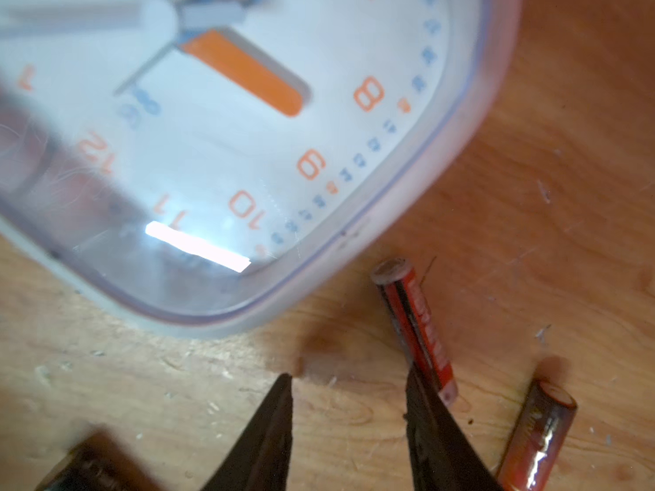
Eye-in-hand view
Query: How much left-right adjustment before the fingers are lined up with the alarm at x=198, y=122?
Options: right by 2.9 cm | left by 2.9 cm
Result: left by 2.9 cm
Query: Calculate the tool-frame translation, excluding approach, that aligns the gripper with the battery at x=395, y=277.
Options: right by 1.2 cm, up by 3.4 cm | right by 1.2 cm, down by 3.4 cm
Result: right by 1.2 cm, up by 3.4 cm
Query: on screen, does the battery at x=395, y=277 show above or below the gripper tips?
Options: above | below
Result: above
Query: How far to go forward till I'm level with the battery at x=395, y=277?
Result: 1.0 cm
